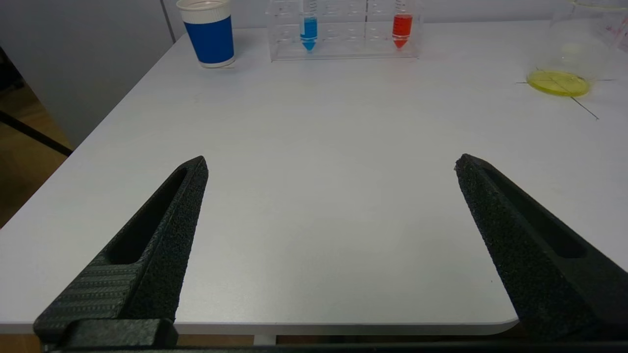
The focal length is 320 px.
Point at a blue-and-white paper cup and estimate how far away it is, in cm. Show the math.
Location: (214, 45)
Edges: (189, 34), (231, 31)
Apparent size = √((231 - 189)² + (34 - 31)²) = 42 px
Actual size ≈ 6.3 cm
Depth = focal length · actual size / apparent size = 320 · 6.3 / 42 = 48.0 cm
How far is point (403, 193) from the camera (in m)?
0.287
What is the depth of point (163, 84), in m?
0.469
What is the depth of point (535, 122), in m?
0.358
